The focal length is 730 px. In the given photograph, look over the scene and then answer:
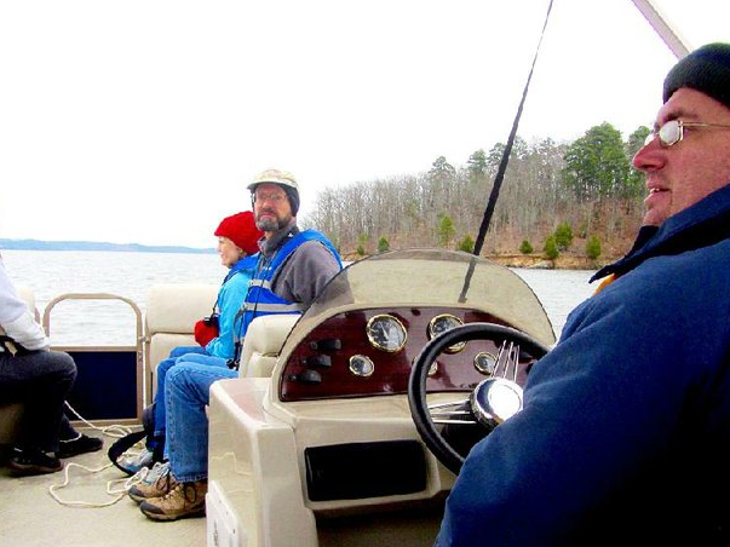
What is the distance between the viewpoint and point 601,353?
0.83 metres

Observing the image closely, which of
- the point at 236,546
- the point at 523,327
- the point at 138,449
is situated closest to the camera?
the point at 236,546

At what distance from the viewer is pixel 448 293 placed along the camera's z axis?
202cm

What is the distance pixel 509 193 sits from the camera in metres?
2.48

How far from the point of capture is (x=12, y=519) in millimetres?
3198

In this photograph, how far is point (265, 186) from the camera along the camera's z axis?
3904 mm

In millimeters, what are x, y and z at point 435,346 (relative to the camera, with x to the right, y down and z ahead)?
(140, 145, 1447)

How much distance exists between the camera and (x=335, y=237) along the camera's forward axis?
3.50 meters

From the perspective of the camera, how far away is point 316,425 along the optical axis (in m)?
1.67

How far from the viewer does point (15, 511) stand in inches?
130

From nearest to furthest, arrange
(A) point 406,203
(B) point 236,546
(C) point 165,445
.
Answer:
(B) point 236,546
(A) point 406,203
(C) point 165,445

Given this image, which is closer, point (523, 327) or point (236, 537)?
point (236, 537)

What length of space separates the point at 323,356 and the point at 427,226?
663mm

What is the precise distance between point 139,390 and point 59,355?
3.07 feet

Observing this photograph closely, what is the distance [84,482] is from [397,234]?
224 centimetres

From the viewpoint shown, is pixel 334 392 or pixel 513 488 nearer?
pixel 513 488

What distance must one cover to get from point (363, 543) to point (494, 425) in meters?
0.53

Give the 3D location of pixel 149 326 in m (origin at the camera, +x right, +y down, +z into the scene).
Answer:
(-1.43, 0.35, 4.91)

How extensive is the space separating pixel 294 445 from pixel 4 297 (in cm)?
251

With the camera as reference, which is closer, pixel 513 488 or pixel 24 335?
pixel 513 488

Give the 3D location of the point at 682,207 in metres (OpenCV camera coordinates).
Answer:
(0.44, -0.09, 1.00)

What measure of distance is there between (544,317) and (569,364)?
125 cm

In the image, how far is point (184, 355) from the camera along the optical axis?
363 centimetres
